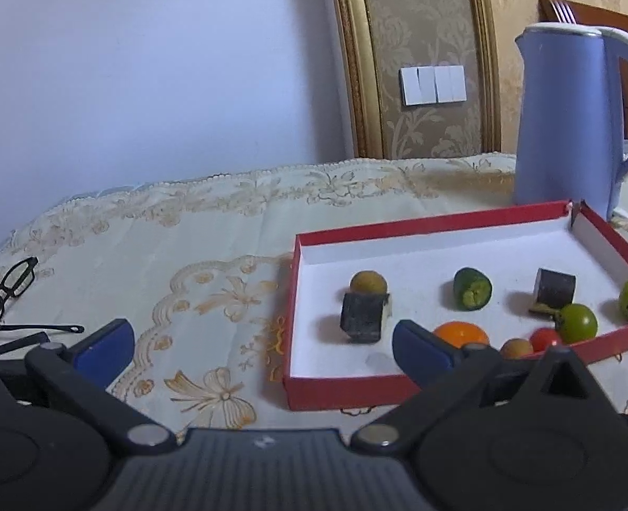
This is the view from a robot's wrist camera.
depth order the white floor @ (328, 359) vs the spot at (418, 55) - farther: The spot at (418, 55)
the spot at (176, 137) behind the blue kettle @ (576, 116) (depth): 55.7 cm
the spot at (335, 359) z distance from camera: 28.0 cm
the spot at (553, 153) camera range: 38.2 cm
